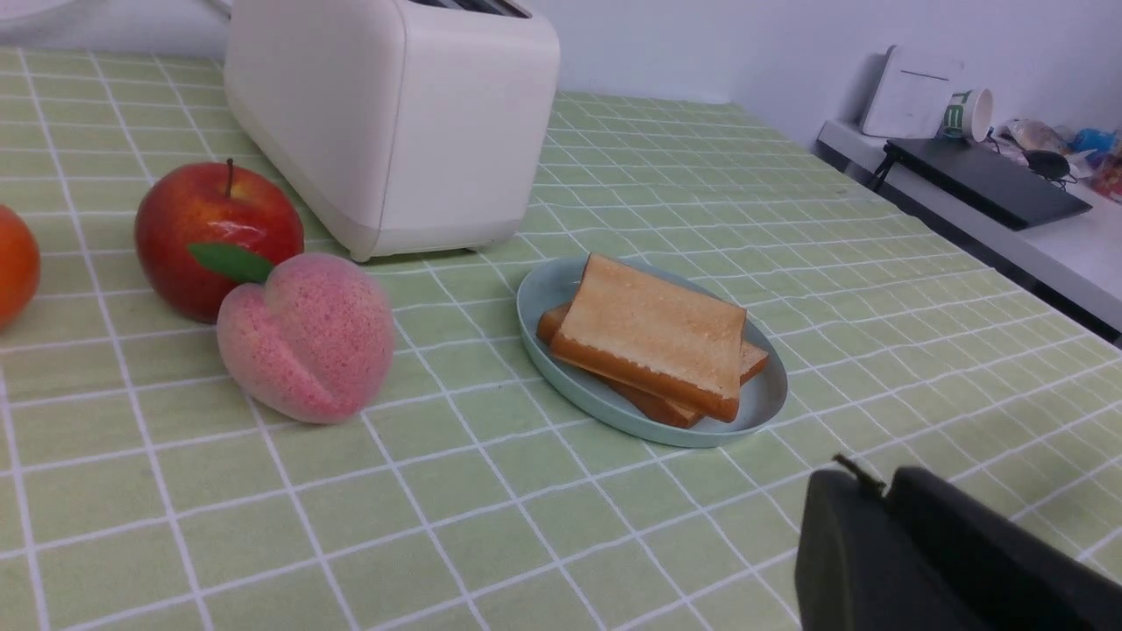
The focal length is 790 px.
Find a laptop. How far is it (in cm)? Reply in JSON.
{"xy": [991, 180], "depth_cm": 123.6}
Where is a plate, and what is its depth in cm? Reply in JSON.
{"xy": [543, 299], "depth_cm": 53.6}
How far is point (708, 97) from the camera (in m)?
1.088
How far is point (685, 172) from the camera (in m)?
0.861
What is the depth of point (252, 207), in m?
0.397
